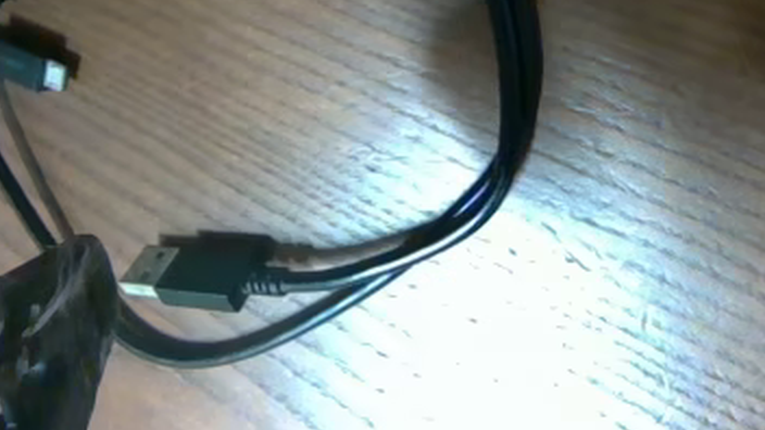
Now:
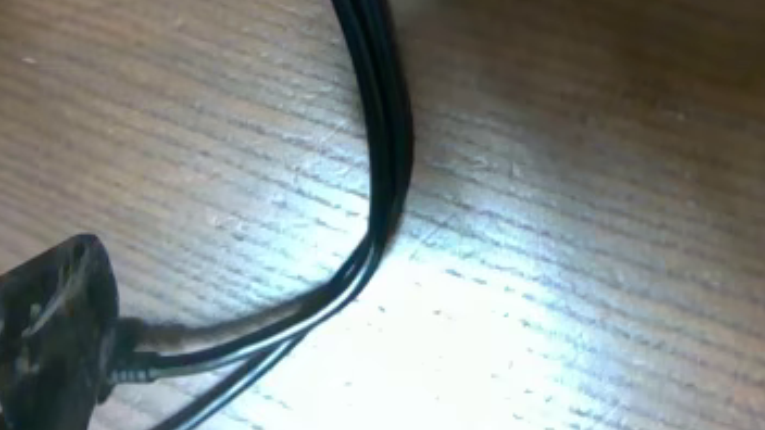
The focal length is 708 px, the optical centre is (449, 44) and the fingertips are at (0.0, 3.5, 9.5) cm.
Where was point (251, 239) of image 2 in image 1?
[383, 172]
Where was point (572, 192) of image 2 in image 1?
[726, 148]
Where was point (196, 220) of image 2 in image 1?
[330, 148]
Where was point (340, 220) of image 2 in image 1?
[473, 159]
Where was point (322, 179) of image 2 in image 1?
[458, 116]
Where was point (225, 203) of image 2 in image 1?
[358, 134]
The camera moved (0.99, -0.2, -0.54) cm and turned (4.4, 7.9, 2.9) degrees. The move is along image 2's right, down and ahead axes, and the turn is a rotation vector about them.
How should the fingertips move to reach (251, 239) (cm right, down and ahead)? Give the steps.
Match in image 1: (383, 172)
Lens distortion: small
Without the rotation = (383, 172) rotated by (-4.4, -7.9, -2.9) degrees = (289, 239)
Shift in x = 289 - 251 = 38 px
Pixels from centre = 289 - 449 = -160 px
Depth = (focal length * move right - pixels from centre * move ahead) / shift = (708 * 0.99 - (-160) * (-0.54)) / 38 = (700.92 - 86.4) / 38 = 614.52 / 38 = 16.2 cm
Right of the camera = (x - centre x) * depth / focal length = (251 - 449) * 16.2 / 708 = -4.5 cm
Down from the camera = (y - centre y) * depth / focal length = (239 - 44) * 16.2 / 708 = 4.5 cm
From the fingertips = (right, down, depth) - fingertips = (-4.5, 4.5, 16.2) - (0.0, 3.5, 9.5) = (-4.5, 1.0, 6.7) cm
Is that point where the fingertips would close? no
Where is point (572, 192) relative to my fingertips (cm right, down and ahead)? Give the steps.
Match in image 1: (726, 148)
Lens distortion: small
Without the rotation = (726, 148) rotated by (-4.4, -7.9, -2.9) degrees = (627, 187)
Shift in x = 627 - 572 = 55 px
Pixels from centre = 627 - 449 = 178 px
Depth = (focal length * move right - pixels from centre * move ahead) / shift = (708 * 0.99 - 178 * (-0.54)) / 55 = (700.92 - (-96.12)) / 55 = 797.04 / 55 = 14.5 cm
Right of the camera = (x - centre x) * depth / focal length = (572 - 449) * 14.5 / 708 = 2.5 cm
Down from the camera = (y - centre y) * depth / focal length = (192 - 44) * 14.5 / 708 = 3.0 cm
From the fingertips = (right, down, depth) - fingertips = (2.5, 3.0, 14.5) - (0.0, 3.5, 9.5) = (2.5, -0.5, 5.0) cm
Is that point where the fingertips would close? no
